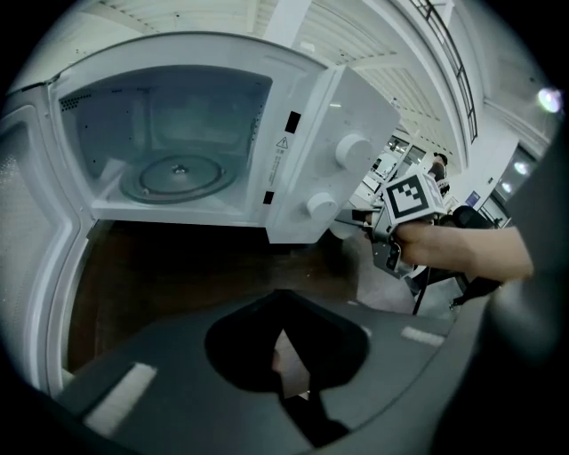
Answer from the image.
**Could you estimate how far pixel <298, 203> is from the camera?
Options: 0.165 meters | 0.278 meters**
0.165 meters

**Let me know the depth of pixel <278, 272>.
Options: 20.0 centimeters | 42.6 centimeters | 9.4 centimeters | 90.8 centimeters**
20.0 centimeters

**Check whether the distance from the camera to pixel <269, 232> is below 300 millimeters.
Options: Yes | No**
Yes

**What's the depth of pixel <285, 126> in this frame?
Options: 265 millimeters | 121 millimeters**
121 millimeters

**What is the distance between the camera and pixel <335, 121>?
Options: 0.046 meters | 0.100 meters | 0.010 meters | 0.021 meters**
0.100 meters

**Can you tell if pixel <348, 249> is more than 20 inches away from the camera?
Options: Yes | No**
No

